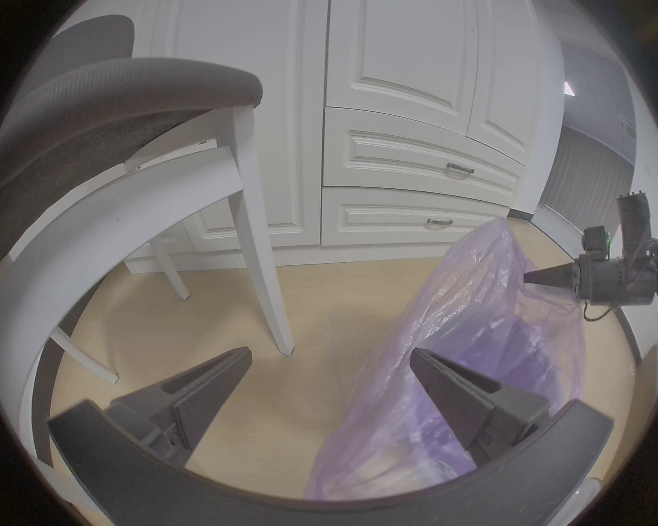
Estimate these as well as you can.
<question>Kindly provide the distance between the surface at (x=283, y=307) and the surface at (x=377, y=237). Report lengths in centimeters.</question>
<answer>38.7 centimeters.</answer>
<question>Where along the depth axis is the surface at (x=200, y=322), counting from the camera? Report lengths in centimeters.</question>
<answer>39.6 centimeters.</answer>
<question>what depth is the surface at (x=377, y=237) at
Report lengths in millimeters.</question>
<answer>549 millimeters.</answer>
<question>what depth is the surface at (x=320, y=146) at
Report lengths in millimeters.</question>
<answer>356 millimeters.</answer>
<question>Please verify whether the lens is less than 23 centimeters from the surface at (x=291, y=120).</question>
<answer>No.</answer>
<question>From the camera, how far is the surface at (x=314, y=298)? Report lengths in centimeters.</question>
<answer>48.9 centimeters.</answer>
